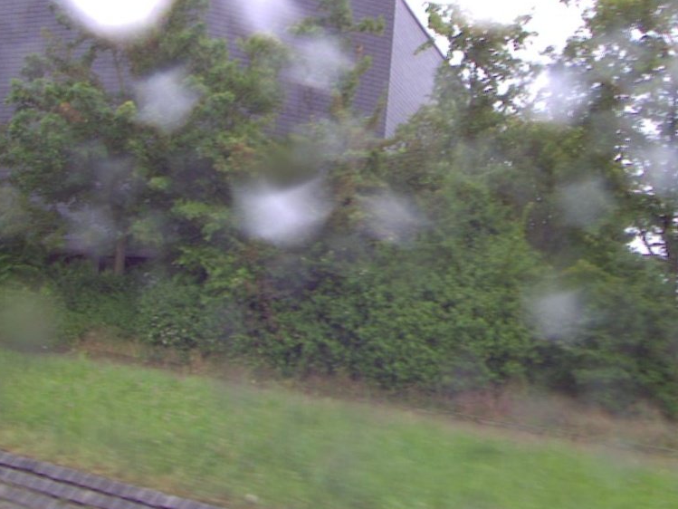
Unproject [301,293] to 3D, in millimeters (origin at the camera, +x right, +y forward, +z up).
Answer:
(-650, 15376, -658)

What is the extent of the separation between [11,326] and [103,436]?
10.7 m

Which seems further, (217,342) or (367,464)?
(217,342)

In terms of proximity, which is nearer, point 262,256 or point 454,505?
point 454,505

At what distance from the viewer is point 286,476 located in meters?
5.96

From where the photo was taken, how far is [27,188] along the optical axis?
53.8ft

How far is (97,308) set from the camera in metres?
16.7

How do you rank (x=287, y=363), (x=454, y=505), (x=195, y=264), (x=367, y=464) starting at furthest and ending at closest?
(x=195, y=264) → (x=287, y=363) → (x=367, y=464) → (x=454, y=505)

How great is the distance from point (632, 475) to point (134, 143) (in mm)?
11225

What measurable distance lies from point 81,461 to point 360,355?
27.6ft

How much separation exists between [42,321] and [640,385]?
1051cm

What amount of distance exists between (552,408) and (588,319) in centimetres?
233

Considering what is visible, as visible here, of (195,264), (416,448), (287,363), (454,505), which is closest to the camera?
(454,505)

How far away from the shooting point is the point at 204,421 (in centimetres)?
741

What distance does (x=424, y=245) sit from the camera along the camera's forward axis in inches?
588

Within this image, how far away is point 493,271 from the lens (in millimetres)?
14584

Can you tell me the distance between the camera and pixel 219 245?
1629cm

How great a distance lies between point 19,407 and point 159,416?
3.73ft

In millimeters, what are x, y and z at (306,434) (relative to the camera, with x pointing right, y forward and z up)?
(-250, 6670, -1310)

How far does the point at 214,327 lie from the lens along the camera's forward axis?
15.2 m

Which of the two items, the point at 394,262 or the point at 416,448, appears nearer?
the point at 416,448

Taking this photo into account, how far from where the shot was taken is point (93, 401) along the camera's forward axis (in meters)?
7.90

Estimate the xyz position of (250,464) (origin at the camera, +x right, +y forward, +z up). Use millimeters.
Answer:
(-618, 6089, -1400)
